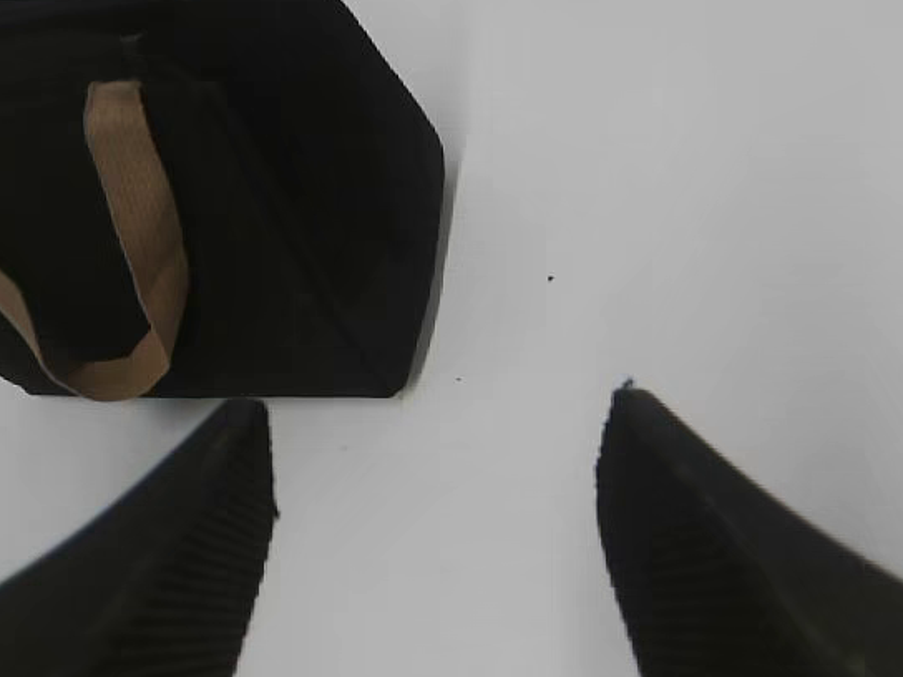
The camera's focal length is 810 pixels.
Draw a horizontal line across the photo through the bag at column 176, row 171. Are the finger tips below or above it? below
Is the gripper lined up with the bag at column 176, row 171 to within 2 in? no
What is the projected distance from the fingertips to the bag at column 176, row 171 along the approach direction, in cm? around 22.4 cm
